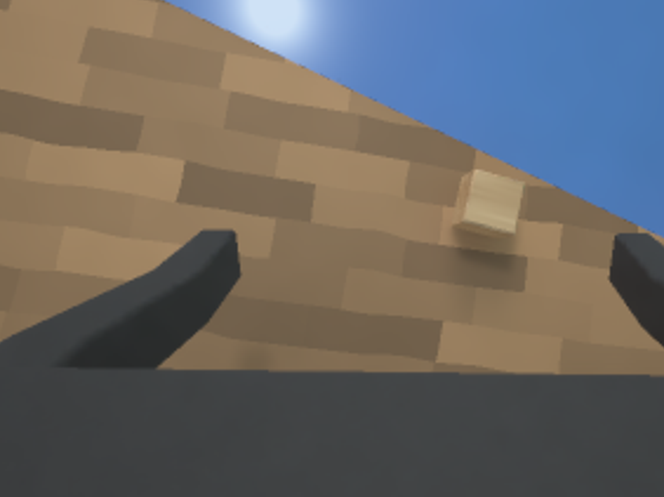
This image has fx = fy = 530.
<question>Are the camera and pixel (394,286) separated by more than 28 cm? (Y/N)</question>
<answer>N</answer>
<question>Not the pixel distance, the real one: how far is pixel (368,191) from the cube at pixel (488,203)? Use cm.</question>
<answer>That's roughly 4.5 cm.</answer>
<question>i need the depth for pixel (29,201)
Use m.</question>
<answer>It's roughly 0.195 m from the lens.</answer>
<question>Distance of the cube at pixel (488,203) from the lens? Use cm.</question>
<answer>Around 17.7 cm.</answer>
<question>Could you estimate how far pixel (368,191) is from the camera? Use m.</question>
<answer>Pixel (368,191) sits about 0.196 m away.</answer>
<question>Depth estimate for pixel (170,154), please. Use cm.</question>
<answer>Pixel (170,154) sits about 19.6 cm away.</answer>
